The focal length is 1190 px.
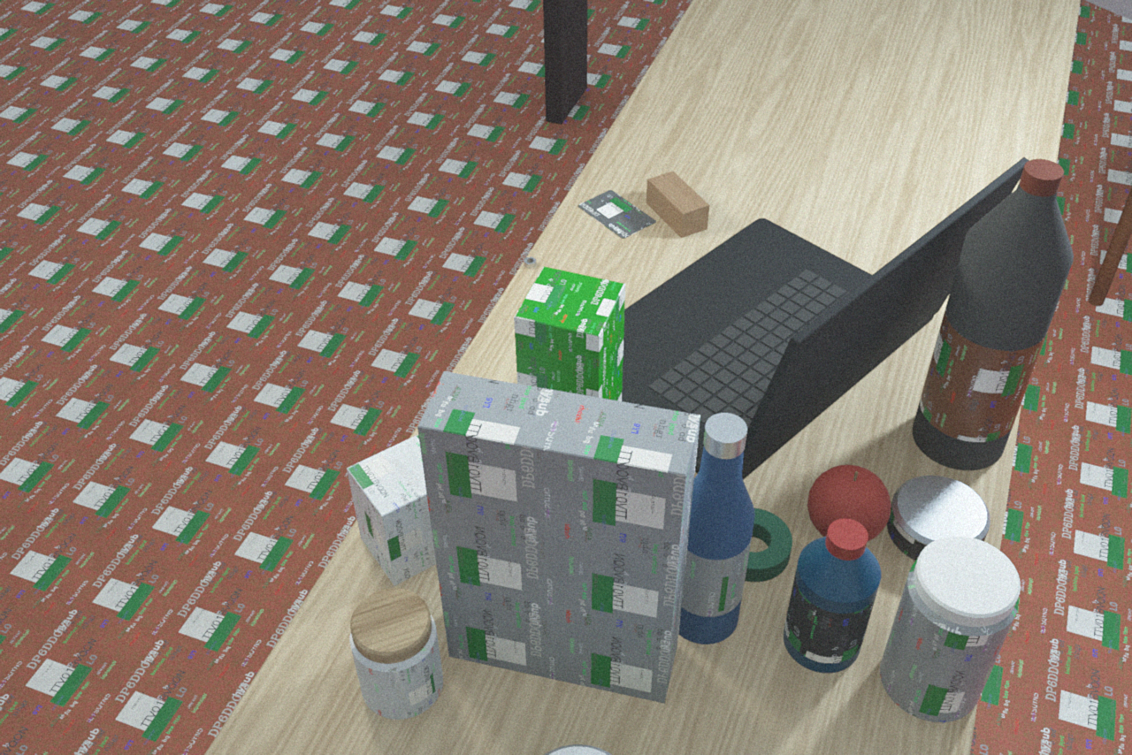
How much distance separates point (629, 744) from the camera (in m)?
0.929

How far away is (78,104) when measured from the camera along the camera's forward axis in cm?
281.4

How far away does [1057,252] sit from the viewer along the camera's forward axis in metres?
0.968

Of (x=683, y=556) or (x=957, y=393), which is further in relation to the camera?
(x=957, y=393)

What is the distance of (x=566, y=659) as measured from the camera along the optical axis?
0.946 meters

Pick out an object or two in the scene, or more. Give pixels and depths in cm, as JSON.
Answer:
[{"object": "laptop", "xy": [764, 301], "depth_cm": 129.3}, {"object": "jar", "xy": [396, 653], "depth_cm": 88.2}]

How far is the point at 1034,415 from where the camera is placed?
2052 mm

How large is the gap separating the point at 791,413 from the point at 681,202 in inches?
15.29

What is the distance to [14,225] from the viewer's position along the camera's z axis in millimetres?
2471

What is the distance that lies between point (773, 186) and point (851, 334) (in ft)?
1.537

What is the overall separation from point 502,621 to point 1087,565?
1.233m

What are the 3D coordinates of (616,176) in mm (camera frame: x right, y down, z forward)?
(64, -252, 1489)

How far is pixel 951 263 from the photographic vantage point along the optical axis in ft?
3.798

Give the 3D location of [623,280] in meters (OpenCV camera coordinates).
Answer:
(0.065, -0.109, 1.340)

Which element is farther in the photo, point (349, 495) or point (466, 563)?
point (349, 495)

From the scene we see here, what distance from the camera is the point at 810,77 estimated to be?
65.30 inches

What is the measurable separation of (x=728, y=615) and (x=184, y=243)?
177.4cm

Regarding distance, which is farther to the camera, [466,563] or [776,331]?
[776,331]
